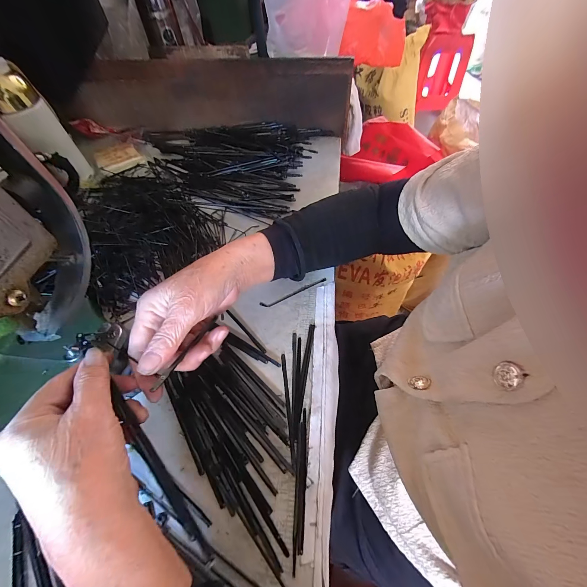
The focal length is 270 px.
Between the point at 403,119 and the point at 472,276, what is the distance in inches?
59.70

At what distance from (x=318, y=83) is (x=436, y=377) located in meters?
0.533

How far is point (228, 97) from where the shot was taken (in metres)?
0.499

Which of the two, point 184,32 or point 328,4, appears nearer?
point 328,4

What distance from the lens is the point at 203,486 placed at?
222mm

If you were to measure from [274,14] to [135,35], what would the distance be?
303 mm

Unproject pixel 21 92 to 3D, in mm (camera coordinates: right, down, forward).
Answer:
(-376, -278, 372)

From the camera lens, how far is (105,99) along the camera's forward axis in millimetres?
515

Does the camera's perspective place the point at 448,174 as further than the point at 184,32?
No

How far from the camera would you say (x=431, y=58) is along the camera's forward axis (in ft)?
6.717

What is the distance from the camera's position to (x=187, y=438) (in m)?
0.243

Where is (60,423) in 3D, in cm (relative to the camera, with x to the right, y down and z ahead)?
(-13.9, 7.8, 16.1)

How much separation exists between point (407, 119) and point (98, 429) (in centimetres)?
170.4

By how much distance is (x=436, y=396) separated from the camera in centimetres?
21.0

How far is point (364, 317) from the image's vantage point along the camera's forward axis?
0.815 metres

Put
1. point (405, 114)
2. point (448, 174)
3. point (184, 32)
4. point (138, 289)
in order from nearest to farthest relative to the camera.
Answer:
point (448, 174), point (138, 289), point (184, 32), point (405, 114)

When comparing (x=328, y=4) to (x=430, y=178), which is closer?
(x=430, y=178)

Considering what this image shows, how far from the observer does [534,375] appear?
161 millimetres

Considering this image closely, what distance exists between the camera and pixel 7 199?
15.0cm

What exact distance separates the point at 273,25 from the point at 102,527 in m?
0.633

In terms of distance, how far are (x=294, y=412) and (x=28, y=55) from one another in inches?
26.81

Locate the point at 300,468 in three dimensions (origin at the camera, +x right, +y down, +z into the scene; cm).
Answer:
(0.6, 14.6, 22.5)

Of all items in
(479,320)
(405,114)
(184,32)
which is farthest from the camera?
(405,114)
